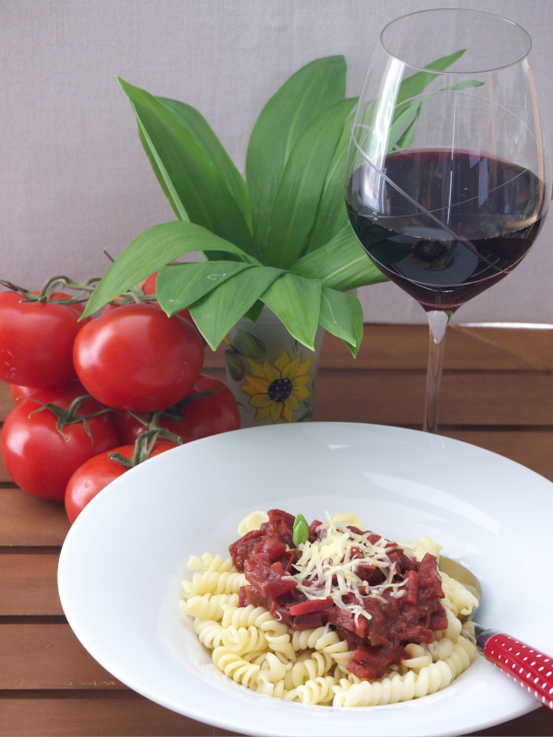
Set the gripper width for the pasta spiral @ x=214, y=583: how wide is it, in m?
Roughly 0.011 meters

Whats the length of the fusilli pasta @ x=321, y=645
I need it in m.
Roughly 0.140 meters

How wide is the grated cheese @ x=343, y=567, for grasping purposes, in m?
Roughly 0.052 meters

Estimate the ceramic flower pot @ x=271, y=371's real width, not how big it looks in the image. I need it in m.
Roughly 0.071 meters

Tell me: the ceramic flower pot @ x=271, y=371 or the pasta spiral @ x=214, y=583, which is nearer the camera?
The pasta spiral

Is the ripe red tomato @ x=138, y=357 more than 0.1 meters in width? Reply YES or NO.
NO

